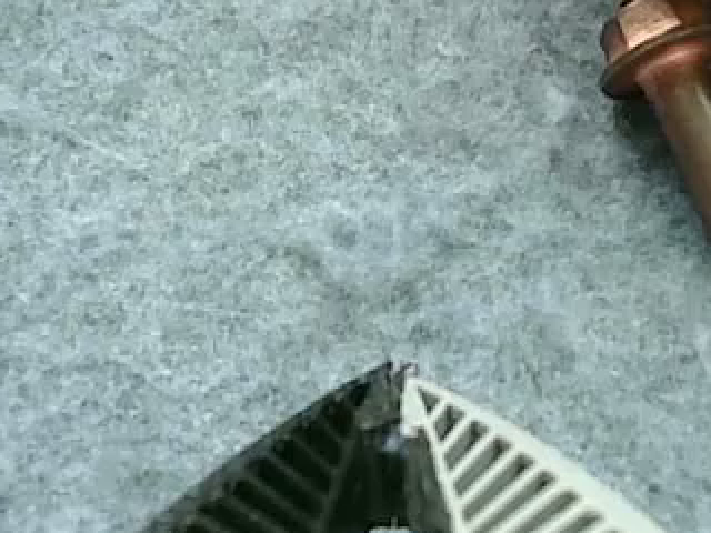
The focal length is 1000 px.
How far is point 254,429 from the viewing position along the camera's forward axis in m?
0.15

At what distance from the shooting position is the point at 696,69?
137 mm

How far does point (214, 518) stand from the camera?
103 millimetres

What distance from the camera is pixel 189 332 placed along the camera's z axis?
15.4 cm

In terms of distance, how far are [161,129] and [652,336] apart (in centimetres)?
8.3

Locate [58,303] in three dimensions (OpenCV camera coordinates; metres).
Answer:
(-0.045, 0.006, 0.159)

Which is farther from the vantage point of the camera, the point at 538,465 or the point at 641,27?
the point at 641,27

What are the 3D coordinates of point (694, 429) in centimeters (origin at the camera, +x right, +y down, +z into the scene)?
(4.7, 2.3, 13.7)

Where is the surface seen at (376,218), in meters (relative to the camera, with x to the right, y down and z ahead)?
(0.003, -0.007, 0.153)

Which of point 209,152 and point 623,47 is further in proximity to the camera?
point 209,152

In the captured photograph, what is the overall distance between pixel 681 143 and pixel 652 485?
4.8 centimetres

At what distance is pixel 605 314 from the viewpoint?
14.3cm

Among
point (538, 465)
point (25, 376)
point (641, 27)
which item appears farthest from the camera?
point (25, 376)

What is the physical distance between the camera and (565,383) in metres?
0.14

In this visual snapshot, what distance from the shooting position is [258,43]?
0.537 feet

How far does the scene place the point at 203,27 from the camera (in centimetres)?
16.6

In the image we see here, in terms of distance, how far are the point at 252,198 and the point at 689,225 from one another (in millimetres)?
66

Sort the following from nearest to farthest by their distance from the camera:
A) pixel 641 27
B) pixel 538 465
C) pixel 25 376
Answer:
pixel 538 465, pixel 641 27, pixel 25 376

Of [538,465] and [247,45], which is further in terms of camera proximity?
[247,45]

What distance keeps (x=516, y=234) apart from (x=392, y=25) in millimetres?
40

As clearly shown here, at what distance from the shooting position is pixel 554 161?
0.15 meters

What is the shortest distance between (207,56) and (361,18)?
2.6 cm

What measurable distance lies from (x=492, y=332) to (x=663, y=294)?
0.03m
